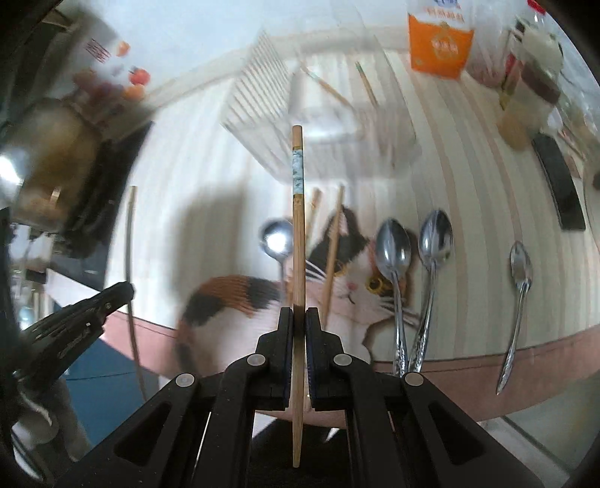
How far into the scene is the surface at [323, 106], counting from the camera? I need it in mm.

Approximately 265 millimeters

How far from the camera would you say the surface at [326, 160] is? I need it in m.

Approximately 0.201 meters

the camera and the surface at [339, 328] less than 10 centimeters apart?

Nope

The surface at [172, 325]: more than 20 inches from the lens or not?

Nope

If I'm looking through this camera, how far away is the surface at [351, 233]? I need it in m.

Approximately 0.220 meters

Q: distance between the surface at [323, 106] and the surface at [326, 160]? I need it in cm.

Approximately 13.0 centimeters

